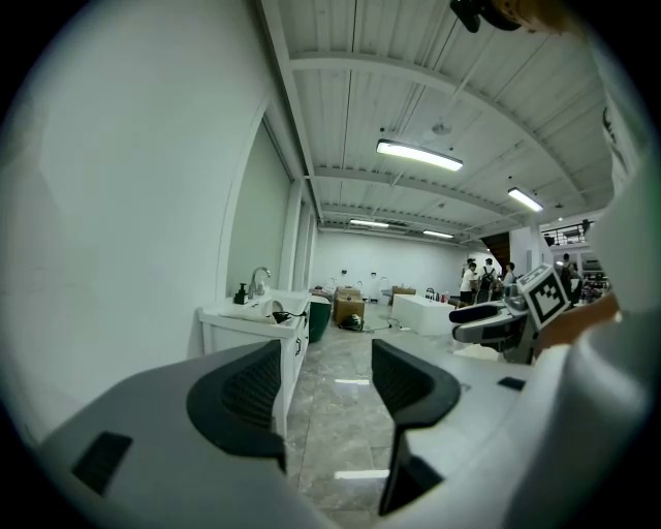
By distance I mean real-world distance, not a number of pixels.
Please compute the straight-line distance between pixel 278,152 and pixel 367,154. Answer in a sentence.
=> The straight-line distance between pixel 278,152 and pixel 367,154 is 138.7 cm.
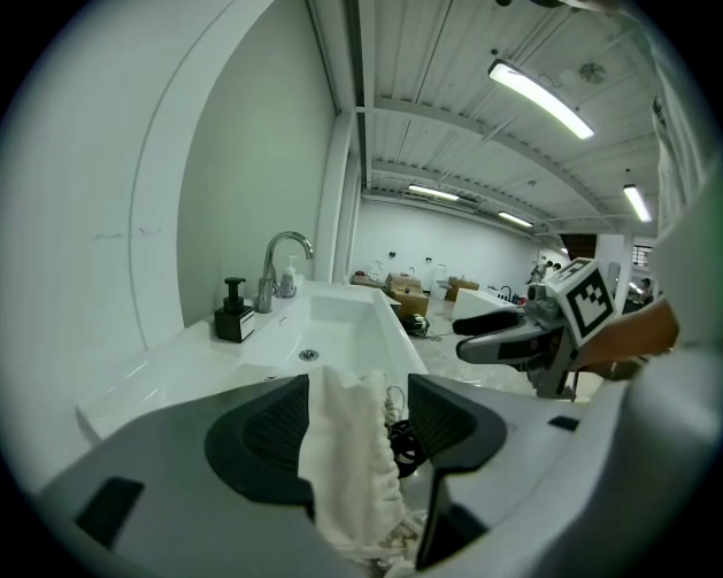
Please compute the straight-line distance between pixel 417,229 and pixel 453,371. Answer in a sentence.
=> The straight-line distance between pixel 417,229 and pixel 453,371 is 411.3 cm.
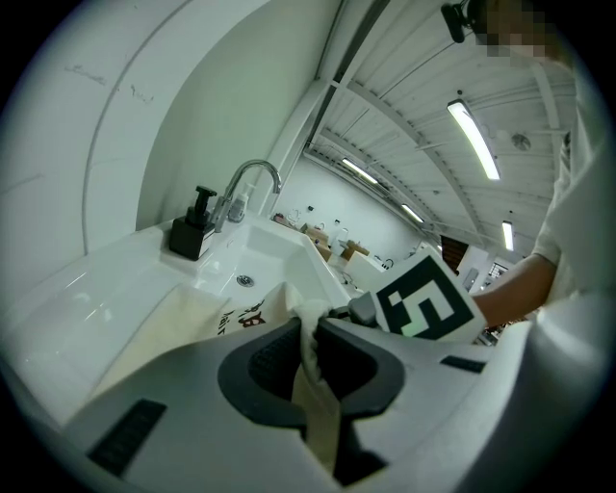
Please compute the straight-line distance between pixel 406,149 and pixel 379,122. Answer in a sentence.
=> The straight-line distance between pixel 406,149 and pixel 379,122 is 80.3 cm.
